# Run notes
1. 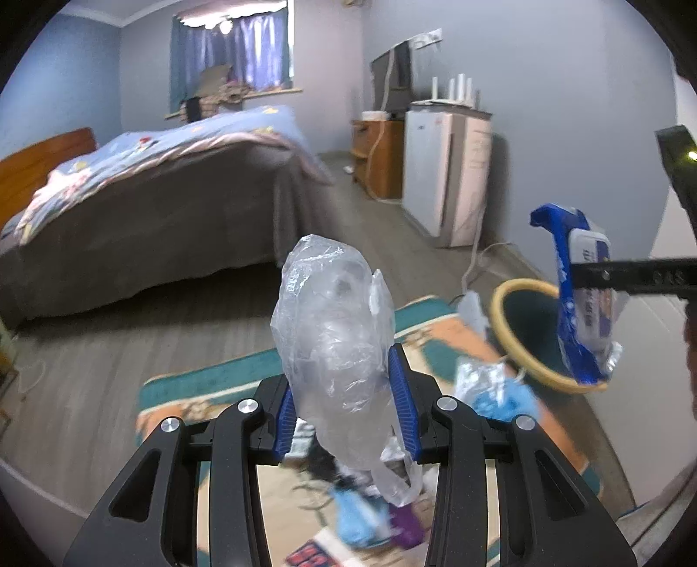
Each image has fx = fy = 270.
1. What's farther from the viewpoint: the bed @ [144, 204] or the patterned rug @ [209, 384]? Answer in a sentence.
It's the bed.
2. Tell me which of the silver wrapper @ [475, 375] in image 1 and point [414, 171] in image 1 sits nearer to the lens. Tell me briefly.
Should be the silver wrapper @ [475, 375] in image 1.
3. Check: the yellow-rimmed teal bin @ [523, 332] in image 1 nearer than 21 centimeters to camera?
no
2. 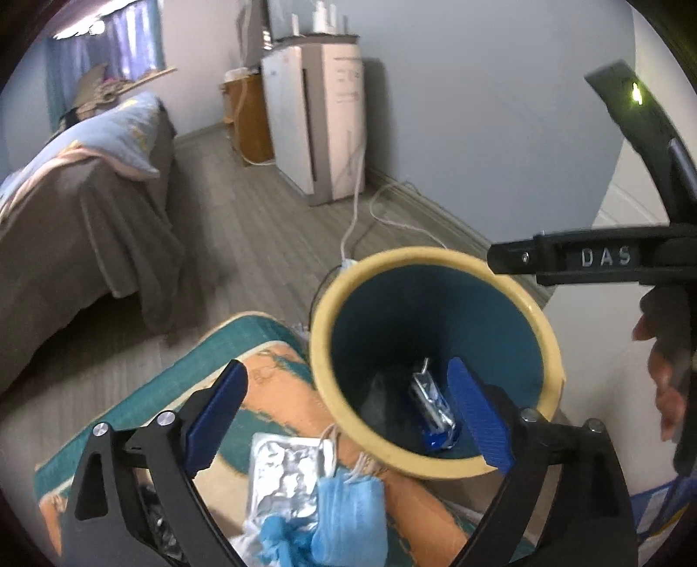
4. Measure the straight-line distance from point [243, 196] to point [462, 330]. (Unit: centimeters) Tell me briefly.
Straight line: 98.1 centimeters.
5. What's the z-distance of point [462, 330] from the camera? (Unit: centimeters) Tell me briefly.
36.2 centimeters or so.
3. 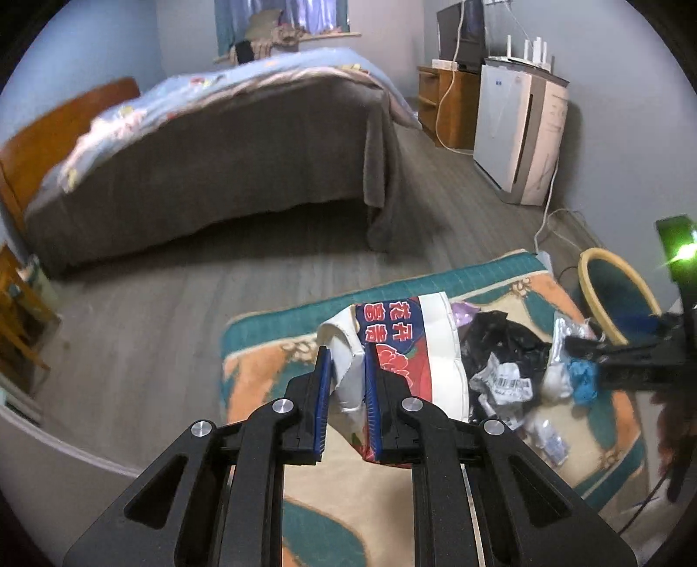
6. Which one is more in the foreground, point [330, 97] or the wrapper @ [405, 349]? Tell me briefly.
The wrapper @ [405, 349], by the look of it.
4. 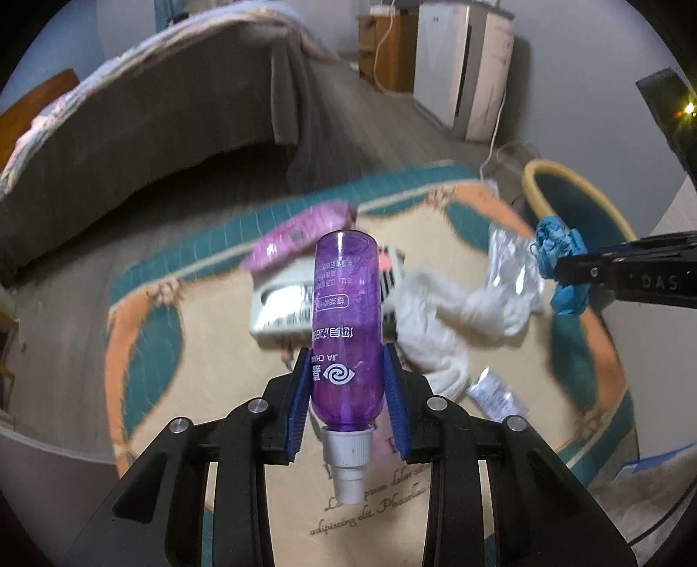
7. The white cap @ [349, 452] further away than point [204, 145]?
no
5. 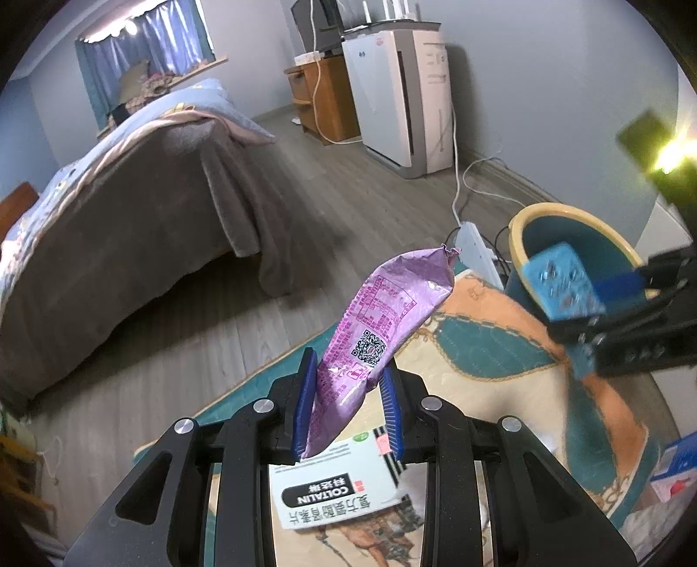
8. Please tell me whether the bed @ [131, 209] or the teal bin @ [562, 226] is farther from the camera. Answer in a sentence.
The farther one is the bed.
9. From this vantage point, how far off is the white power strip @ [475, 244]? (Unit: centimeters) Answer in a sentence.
Its depth is about 55.5 centimeters.
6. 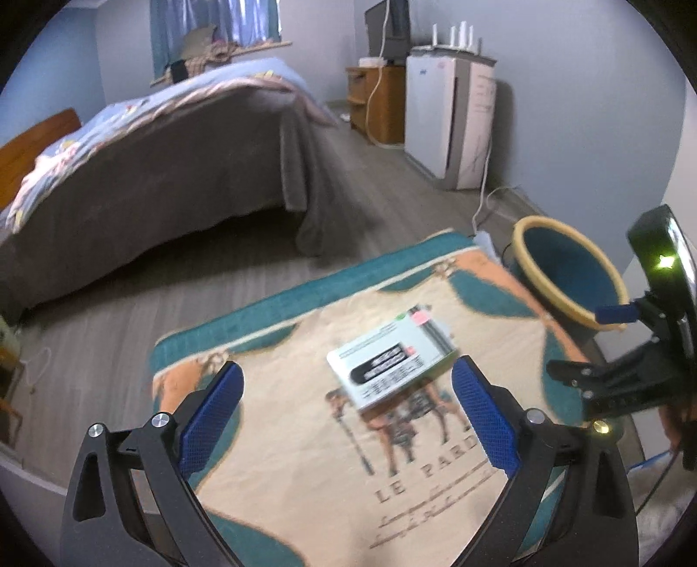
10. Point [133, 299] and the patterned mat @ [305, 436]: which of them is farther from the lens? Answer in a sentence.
The more distant is point [133, 299].
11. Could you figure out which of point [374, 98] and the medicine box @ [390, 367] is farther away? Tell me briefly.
Point [374, 98], I'd say.
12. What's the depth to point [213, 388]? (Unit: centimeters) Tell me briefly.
8.4 centimeters or so.
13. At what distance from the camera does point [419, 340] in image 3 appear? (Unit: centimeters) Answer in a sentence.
That's 13.3 centimeters.
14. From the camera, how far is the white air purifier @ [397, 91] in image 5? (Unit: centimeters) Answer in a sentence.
I'd estimate 67.1 centimeters.
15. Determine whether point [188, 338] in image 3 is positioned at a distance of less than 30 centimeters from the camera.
no
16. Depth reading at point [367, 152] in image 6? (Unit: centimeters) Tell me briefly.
About 133.6 centimeters.
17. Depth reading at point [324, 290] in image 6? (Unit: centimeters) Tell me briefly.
Roughly 34.0 centimeters.
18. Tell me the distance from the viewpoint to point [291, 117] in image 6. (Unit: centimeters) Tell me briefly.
51.5 centimeters or so.
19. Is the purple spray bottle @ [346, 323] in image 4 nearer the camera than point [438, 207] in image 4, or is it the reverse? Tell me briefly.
the purple spray bottle @ [346, 323] in image 4
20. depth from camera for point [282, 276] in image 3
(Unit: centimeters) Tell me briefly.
Around 72.6 centimeters.
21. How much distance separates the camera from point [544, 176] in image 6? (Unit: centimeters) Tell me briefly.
About 70.9 centimeters from the camera.
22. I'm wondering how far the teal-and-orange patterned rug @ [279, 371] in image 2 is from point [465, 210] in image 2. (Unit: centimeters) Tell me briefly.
Roughly 63.6 centimeters in a straight line.
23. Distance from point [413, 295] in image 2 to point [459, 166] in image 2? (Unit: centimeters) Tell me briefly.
Somewhere around 46.6 centimeters.
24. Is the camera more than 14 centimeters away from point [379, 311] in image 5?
no
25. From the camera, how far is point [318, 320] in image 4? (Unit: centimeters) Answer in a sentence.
I'd estimate 11.2 centimeters.
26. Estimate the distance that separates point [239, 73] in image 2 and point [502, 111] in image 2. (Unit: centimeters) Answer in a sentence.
That's roughly 119.1 centimeters.
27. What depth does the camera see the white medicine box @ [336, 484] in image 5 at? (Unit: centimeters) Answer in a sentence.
It's roughly 17.6 centimeters from the lens.
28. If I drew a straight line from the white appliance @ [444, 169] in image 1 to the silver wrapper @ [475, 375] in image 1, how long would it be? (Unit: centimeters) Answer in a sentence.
It comes to 83.0 centimeters.
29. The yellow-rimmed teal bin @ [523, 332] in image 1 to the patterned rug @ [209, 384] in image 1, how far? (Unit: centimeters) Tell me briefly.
Somewhere around 58.2 centimeters.
